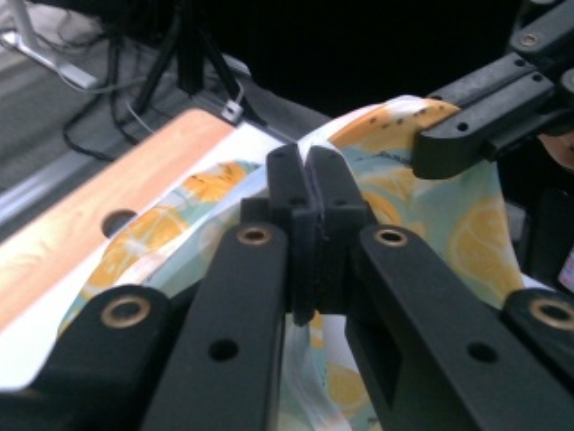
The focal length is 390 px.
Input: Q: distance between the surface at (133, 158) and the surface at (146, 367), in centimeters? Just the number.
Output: 55.6
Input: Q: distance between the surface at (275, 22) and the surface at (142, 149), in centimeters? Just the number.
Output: 98.0
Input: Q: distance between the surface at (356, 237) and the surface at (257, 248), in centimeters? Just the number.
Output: 2.4
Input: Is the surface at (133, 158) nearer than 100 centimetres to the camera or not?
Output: Yes
